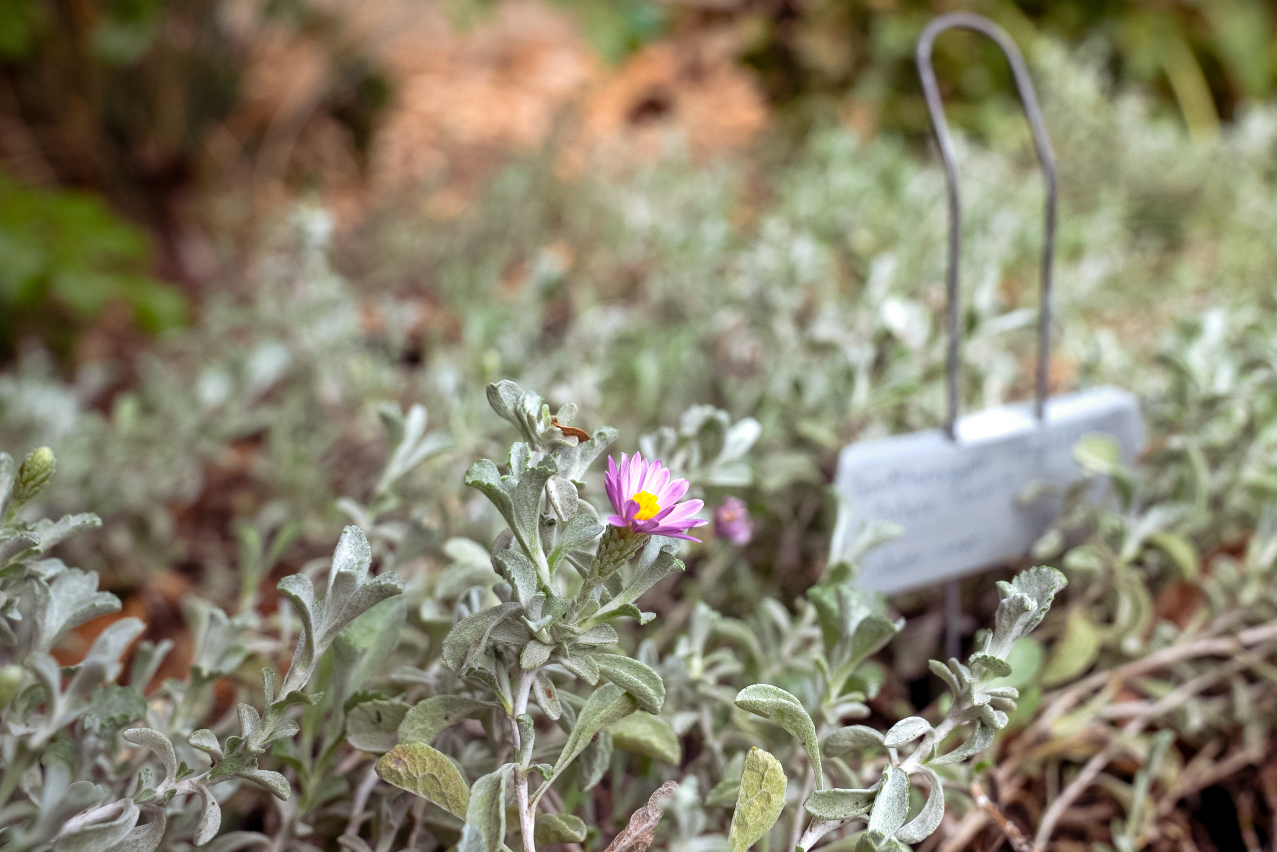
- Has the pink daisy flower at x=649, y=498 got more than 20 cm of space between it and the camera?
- yep
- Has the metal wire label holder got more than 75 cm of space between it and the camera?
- nope
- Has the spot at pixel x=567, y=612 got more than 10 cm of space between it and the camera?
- yep
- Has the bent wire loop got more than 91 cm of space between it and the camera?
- nope
